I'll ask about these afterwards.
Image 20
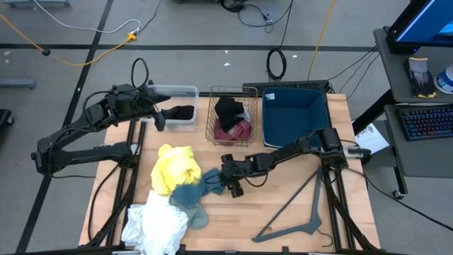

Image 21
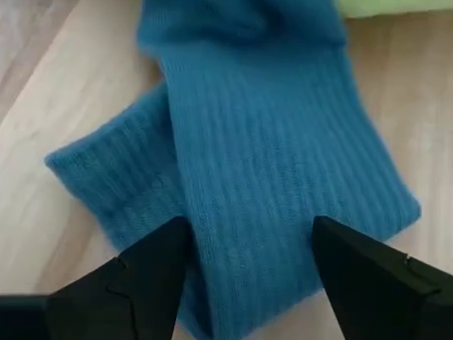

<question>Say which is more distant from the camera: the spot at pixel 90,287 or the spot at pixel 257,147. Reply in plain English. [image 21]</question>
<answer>Between the spot at pixel 257,147 and the spot at pixel 90,287, the one that lies farther from the camera is the spot at pixel 257,147.</answer>
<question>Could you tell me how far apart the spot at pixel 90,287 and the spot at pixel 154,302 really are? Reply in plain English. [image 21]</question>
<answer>The estimated distance from the spot at pixel 154,302 to the spot at pixel 90,287 is 1.6 cm.</answer>
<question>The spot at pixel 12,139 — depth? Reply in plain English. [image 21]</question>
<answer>Relative to the camera, the spot at pixel 12,139 sits at a depth of 11.2 cm.</answer>
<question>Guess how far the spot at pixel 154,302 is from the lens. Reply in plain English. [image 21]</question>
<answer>The spot at pixel 154,302 has a depth from the camera of 7.0 cm.</answer>
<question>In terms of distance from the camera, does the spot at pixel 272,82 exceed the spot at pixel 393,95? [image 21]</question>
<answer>no</answer>
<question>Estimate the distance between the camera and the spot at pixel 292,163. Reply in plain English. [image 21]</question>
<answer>Along the camera's viewing axis, the spot at pixel 292,163 is 11.0 cm out.</answer>
